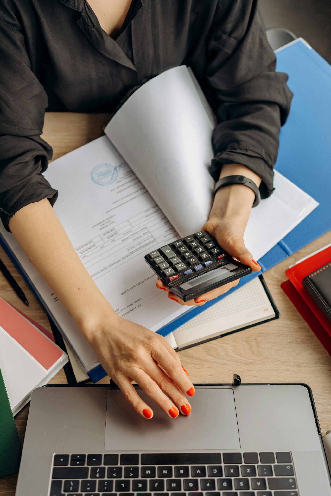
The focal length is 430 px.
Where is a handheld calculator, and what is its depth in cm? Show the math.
Pixel: (194, 265)
Opposite edges: (147, 262), (251, 269)
Size in the image = √((251 − 147)² + (269 − 262)²) = 104 px
Actual size ≈ 13.4 cm
Depth = focal length × actual size ÷ size in the image = 430 × 13.4 ÷ 104 = 55.4 cm
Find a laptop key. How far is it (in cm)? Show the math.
Pixel: (70, 472)
Opposite edges: (52, 472), (88, 472)
Size in the image = 88 − 52 = 36 px
Actual size ≈ 3.9 cm
Depth = focal length × actual size ÷ size in the image = 430 × 3.9 ÷ 36 = 46.6 cm
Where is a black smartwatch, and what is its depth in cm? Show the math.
Pixel: (239, 182)
Opposite edges: (219, 179), (259, 191)
Size in the image = √((259 − 219)² + (191 − 179)²) = 42 px
Actual size ≈ 6.0 cm
Depth = focal length × actual size ÷ size in the image = 430 × 6.0 ÷ 42 = 61.4 cm
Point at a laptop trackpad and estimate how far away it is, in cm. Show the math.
Pixel: (174, 431)
Opposite edges: (105, 427), (235, 421)
Size in the image = √((235 − 105)² + (427 − 421)²) = 130 px
Actual size ≈ 15.2 cm
Depth = focal length × actual size ÷ size in the image = 430 × 15.2 ÷ 130 = 50.3 cm
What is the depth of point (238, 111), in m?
0.679
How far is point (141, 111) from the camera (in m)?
0.660
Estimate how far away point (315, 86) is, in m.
0.791
